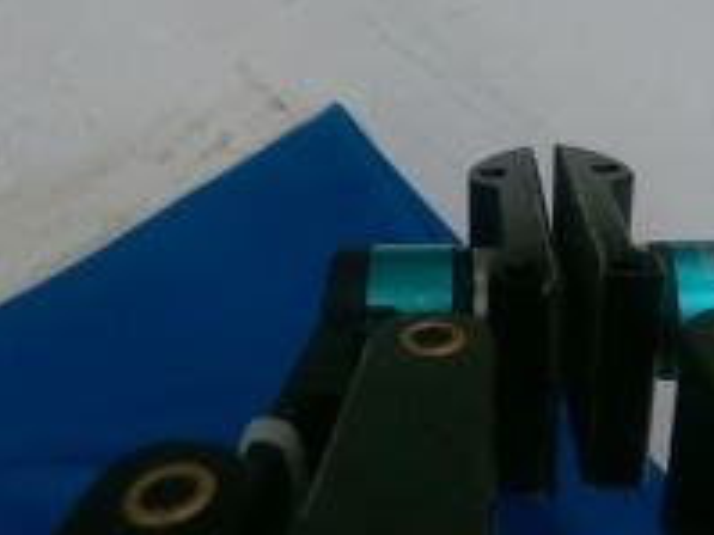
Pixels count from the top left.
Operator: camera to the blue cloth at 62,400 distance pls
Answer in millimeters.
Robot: 204
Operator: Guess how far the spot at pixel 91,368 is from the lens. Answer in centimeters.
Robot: 20.5
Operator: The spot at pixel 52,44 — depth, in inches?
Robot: 10.6
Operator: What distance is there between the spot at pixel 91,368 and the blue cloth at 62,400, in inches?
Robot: 0.4
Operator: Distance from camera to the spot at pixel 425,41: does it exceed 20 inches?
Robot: No
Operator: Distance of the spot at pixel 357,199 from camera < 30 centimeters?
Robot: Yes
